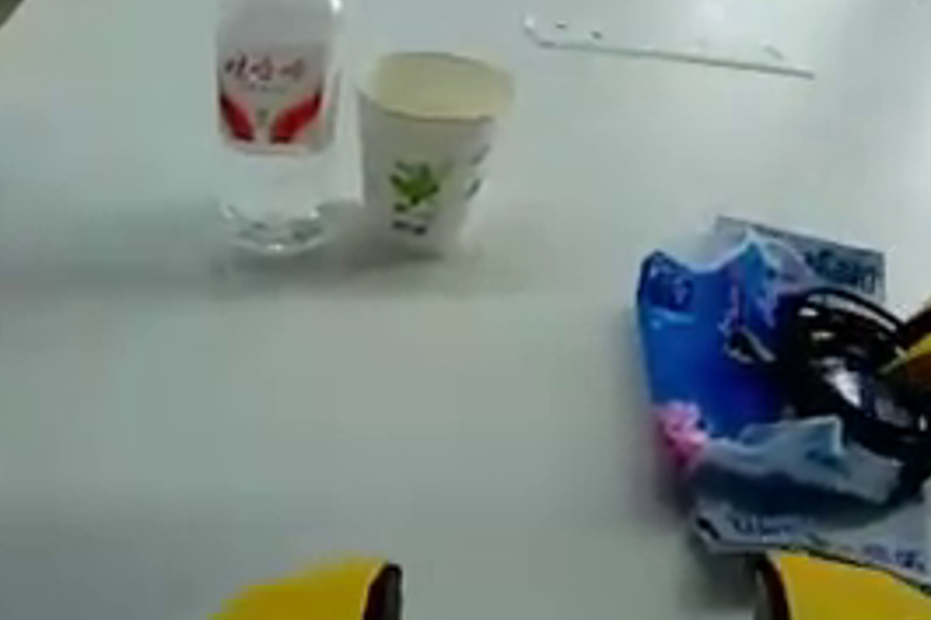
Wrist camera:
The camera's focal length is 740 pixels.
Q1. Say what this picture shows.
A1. A clear bottle with a red and white label, a paper cup and a crumpled blue packet with a black coiled item on it sit on a white table, with yellow gripper fingers at the bottom edge.

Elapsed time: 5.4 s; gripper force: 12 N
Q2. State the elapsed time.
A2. 5.4 s

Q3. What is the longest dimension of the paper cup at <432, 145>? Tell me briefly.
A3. Probably 90 mm.

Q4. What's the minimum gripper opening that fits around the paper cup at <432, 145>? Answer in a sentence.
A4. That'd be about 61 mm.

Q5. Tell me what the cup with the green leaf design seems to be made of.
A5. Paper

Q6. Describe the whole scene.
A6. A pale table holds a clear bottle with a red and white label beside a paper cup with a green leaf print. On the right is a crumpled blue and white packet with a black, ring-shaped item on top, and a thin flat strip lies near the top. Two yellow gripper fingers with dark tips reach in from the bottom edge.

